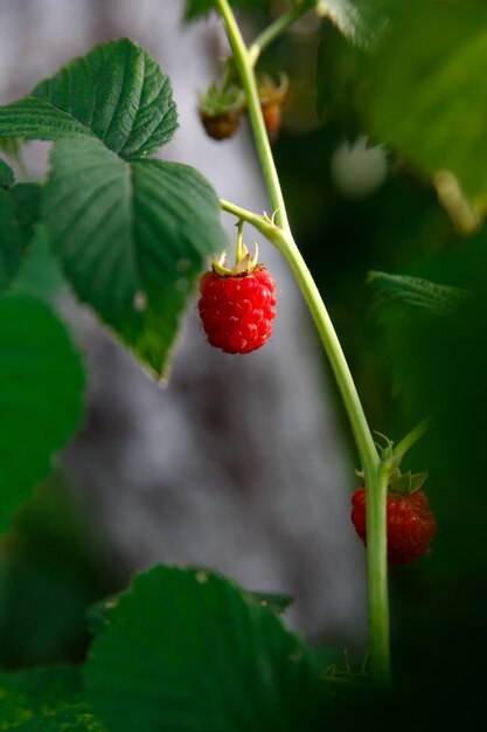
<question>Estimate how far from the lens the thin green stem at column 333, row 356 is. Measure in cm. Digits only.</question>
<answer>31.5</answer>
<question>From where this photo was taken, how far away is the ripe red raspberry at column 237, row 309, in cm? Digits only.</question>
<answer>36.2</answer>
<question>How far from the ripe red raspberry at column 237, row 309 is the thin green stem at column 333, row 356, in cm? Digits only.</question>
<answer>5.2</answer>
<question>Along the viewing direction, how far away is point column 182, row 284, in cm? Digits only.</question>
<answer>27.5</answer>
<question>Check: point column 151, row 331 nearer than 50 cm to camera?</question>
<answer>yes</answer>
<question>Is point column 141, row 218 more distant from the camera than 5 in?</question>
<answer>yes</answer>
